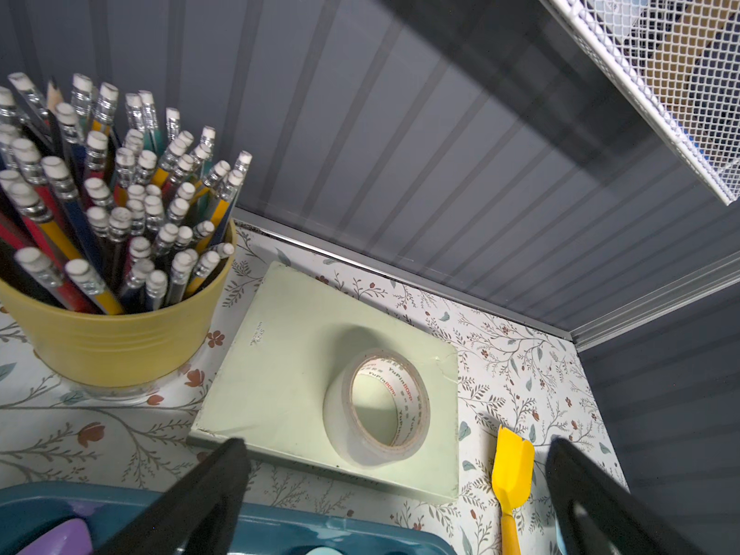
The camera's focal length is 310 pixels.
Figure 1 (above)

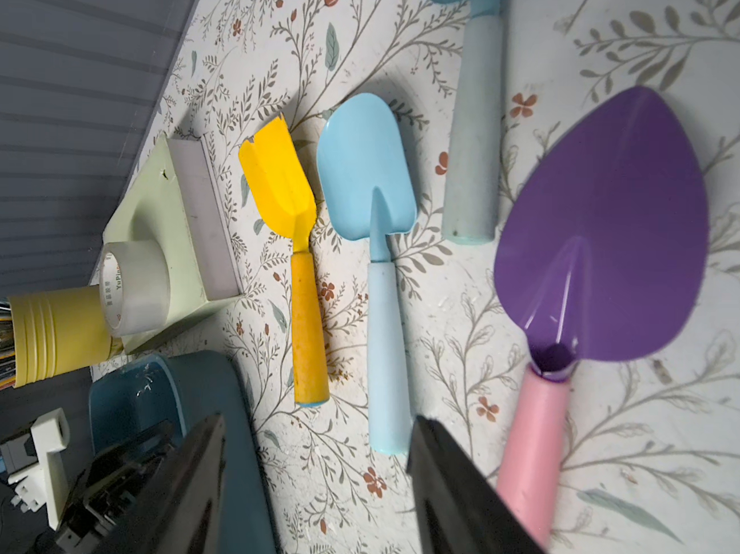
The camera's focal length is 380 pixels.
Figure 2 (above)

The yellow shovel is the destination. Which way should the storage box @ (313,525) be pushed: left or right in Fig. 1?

right

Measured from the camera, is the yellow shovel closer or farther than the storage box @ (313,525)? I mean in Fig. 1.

farther

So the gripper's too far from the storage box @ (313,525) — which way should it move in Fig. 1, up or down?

down

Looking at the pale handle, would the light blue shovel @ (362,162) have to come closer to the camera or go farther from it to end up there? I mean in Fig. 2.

closer

